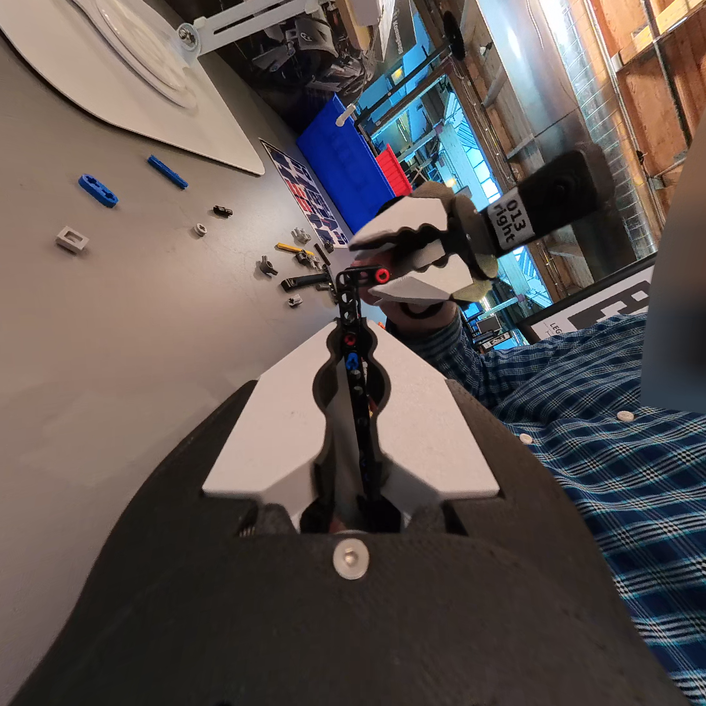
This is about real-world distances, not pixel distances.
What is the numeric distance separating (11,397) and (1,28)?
18.4 cm

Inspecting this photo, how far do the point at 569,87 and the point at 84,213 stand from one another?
473.7 cm

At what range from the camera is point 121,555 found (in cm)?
5.3

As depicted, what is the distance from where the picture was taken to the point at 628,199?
3.073 metres

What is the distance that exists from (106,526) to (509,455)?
0.399 feet

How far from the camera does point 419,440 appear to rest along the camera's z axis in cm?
7.4

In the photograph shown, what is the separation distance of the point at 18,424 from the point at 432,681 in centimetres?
12.2

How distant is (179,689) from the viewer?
0.122ft

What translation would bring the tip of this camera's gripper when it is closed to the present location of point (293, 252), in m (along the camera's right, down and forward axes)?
(-0.063, -0.091, 0.161)

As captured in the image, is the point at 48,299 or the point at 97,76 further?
the point at 97,76

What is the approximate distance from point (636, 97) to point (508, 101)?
7.505ft

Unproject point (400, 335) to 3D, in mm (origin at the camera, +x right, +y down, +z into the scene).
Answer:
(55, -20, 338)

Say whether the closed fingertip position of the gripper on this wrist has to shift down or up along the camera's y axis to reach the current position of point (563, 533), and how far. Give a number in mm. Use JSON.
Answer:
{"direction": "down", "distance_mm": 50}

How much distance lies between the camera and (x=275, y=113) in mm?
526

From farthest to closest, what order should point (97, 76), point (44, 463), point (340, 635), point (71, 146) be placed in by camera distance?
1. point (97, 76)
2. point (71, 146)
3. point (44, 463)
4. point (340, 635)

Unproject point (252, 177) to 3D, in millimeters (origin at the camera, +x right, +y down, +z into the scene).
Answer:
(-106, -185, 312)

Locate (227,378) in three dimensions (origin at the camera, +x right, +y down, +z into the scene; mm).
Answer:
(-69, 14, 162)

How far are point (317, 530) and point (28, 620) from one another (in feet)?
0.353

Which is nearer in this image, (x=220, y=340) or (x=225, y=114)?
(x=220, y=340)

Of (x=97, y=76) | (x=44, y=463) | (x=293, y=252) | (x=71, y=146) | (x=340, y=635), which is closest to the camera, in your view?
(x=340, y=635)

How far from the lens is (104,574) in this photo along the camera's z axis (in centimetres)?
5.1

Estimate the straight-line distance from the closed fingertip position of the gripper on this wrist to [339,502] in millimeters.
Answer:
121

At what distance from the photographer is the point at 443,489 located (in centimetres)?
6.3

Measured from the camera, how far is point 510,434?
0.249 feet

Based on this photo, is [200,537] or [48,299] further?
[48,299]

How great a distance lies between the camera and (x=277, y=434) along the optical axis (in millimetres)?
76

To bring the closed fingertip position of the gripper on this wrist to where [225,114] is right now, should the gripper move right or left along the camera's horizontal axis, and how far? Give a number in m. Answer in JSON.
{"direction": "left", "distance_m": 0.138}
